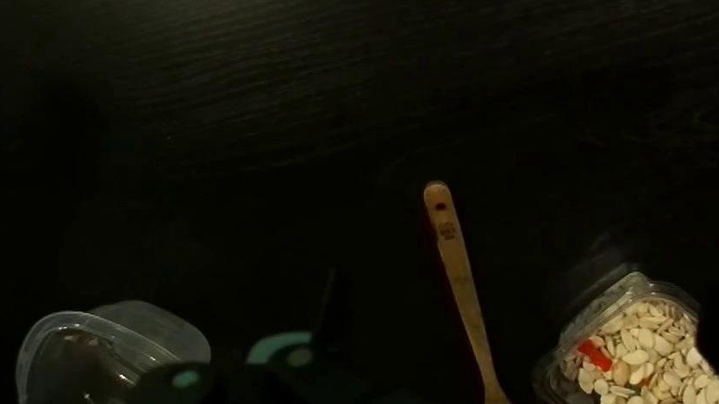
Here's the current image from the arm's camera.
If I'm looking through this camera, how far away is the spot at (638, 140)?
Somewhere near 18.1 in.

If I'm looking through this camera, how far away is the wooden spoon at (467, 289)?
Somewhere near 20.7 in.

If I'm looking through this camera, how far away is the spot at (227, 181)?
Somewhere near 21.7 in.

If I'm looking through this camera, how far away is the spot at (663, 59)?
Somewhere near 17.2 in.

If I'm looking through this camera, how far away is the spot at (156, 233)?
Somewhere near 23.1 in.

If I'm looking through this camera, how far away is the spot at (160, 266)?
Somewhere near 23.6 in.

